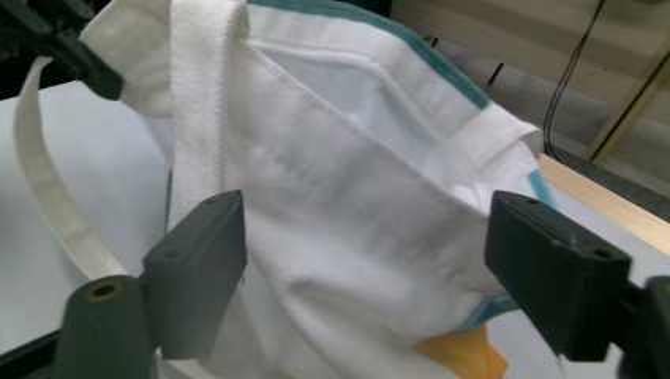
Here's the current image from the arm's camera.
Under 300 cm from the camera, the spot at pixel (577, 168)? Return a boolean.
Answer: true
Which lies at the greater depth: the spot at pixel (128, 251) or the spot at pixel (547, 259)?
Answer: the spot at pixel (128, 251)
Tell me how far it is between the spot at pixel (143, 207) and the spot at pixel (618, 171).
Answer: 159.0 cm
